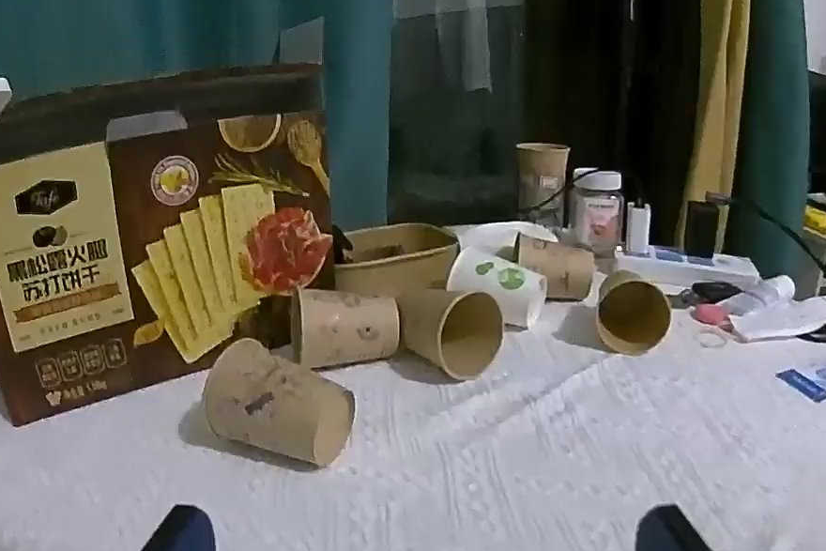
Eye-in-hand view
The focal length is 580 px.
If a short strip of tape had to go all the way around its width, which is it less likely to reach around, the cup or the cracker box at column 135, row 226?
A. the cracker box
B. the cup
A. the cracker box
After setting the jaws for the cup and then reaching for the cracker box at column 135, row 226, is the jaw gap too wide or too narrow?
A. too wide
B. too narrow
B. too narrow
